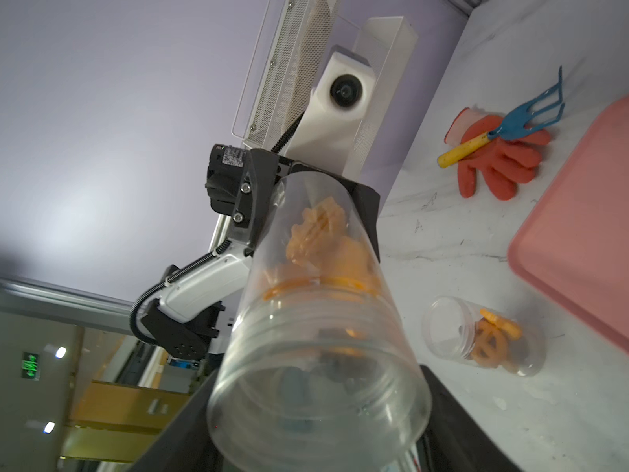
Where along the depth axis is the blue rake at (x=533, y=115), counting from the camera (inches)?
About 15.0 in.
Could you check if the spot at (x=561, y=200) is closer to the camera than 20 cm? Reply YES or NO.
NO.
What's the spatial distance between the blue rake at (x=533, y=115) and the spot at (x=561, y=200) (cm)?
About 13.8 cm.
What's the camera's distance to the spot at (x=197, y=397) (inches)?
About 3.1 in.
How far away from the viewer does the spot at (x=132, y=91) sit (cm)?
About 59.1 cm.
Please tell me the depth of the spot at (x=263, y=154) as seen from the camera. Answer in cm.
About 18.3 cm.
